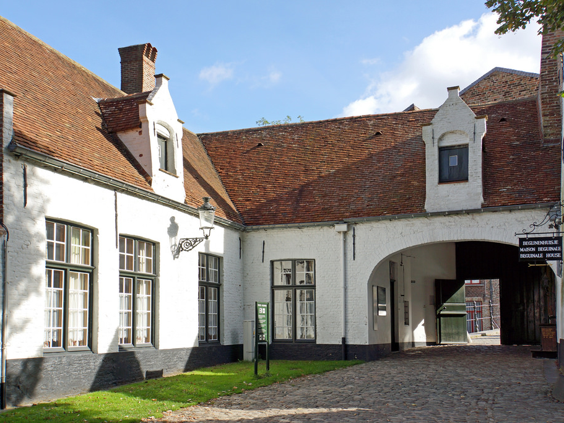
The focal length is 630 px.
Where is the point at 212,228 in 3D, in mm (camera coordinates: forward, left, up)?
(13033, 1440, -357)

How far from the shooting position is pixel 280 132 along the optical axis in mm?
18532

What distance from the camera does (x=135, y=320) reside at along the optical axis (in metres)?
11.6

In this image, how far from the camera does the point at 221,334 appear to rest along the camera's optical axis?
14853 mm

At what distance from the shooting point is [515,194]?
1387 centimetres

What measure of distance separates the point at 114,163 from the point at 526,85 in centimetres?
1480

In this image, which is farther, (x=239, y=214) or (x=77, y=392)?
(x=239, y=214)

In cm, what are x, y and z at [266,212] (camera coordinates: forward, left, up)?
(1618, 40, -3)

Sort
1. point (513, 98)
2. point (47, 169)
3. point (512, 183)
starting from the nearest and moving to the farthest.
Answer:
point (47, 169)
point (512, 183)
point (513, 98)

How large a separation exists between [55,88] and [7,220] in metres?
4.39

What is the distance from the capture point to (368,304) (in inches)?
588

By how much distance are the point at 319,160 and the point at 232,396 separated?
899 cm

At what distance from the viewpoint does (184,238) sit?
13175mm

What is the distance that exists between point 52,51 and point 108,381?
7.46 metres

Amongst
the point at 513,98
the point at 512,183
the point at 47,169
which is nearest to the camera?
the point at 47,169

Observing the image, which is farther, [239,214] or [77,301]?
[239,214]

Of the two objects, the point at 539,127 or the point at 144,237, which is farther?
the point at 539,127

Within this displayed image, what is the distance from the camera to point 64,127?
10938 millimetres

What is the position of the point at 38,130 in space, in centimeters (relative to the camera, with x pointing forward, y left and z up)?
(992, 382, 127)

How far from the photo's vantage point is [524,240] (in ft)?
33.9

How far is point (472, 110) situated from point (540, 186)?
2.64m

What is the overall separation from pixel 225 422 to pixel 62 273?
3.94 meters

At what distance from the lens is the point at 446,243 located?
21.6 m
